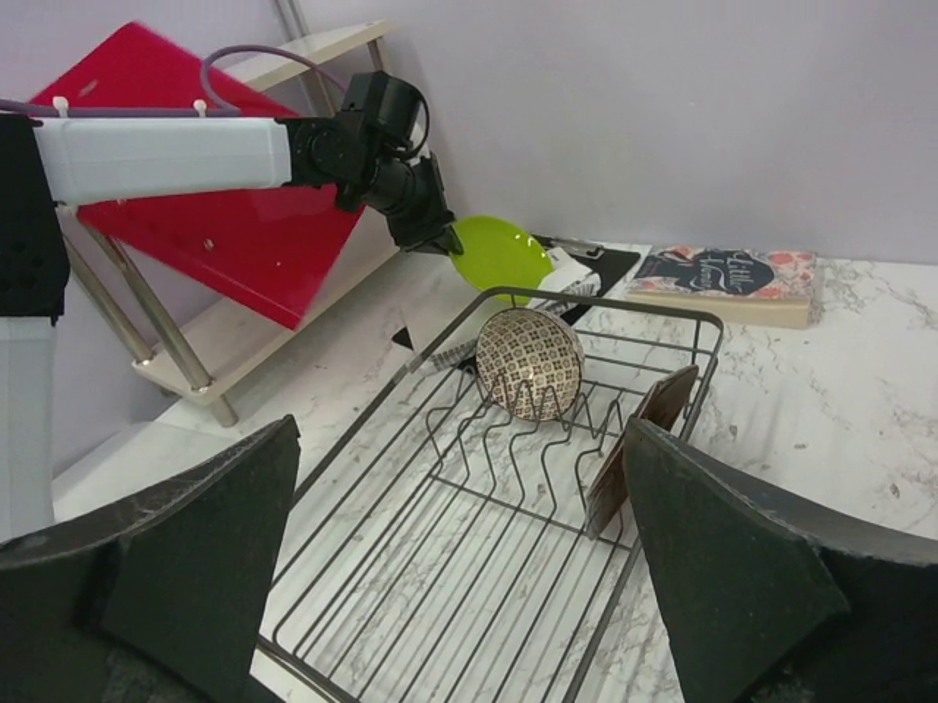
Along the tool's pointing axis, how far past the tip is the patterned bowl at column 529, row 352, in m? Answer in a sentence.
Only counting the approach direction, the patterned bowl at column 529, row 352 is forward of the fingertip plane by 0.281m.
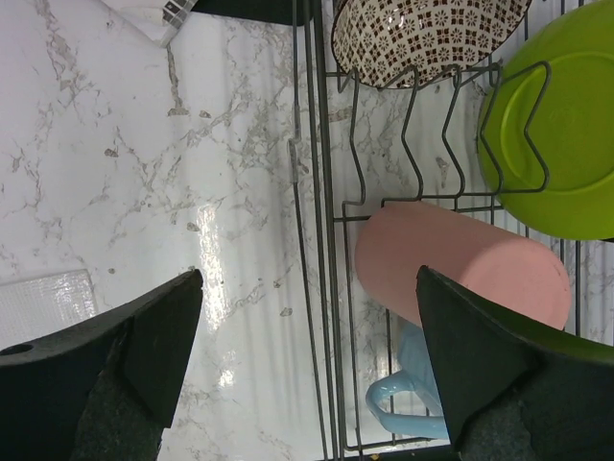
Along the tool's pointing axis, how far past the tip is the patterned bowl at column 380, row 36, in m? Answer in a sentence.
Only counting the approach direction, the patterned bowl at column 380, row 36 is forward of the fingertip plane by 0.201m.
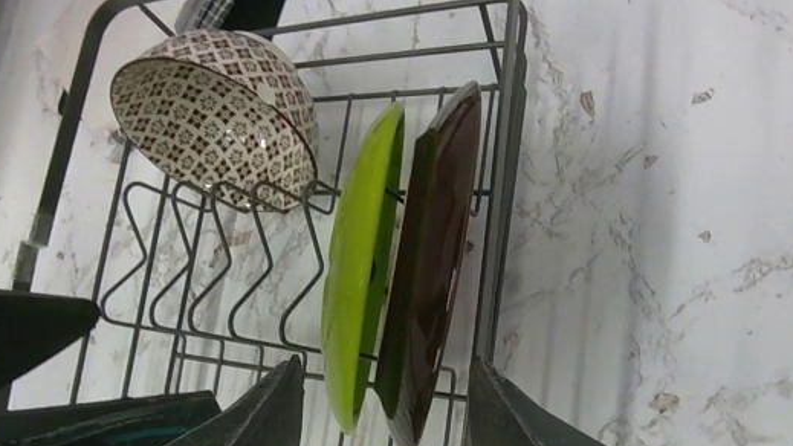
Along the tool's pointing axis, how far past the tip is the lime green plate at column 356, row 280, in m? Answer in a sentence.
Only counting the approach direction, the lime green plate at column 356, row 280 is forward of the fingertip plane by 0.057m.
